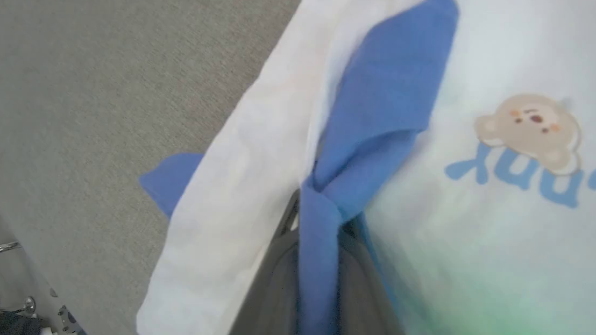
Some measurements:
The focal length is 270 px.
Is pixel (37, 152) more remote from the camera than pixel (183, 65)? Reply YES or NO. YES
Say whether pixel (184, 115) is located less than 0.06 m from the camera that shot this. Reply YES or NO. NO
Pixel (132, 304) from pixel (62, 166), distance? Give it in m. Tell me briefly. It comes to 0.099 m.
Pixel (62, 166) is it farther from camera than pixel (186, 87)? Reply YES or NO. YES
